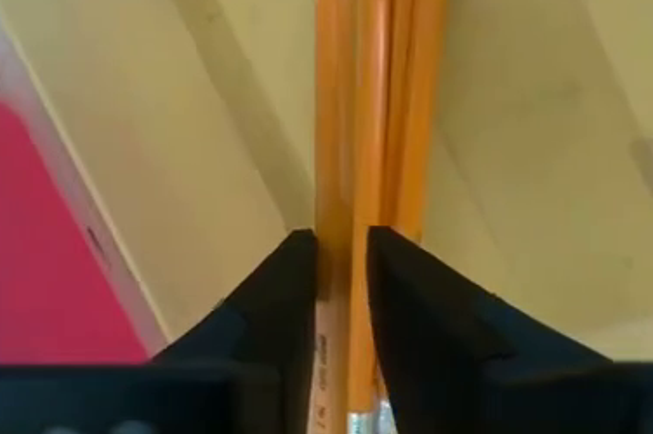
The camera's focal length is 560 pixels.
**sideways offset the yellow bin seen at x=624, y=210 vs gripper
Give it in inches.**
Right by 3.3 in.

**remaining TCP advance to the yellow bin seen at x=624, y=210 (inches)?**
1.8 in.

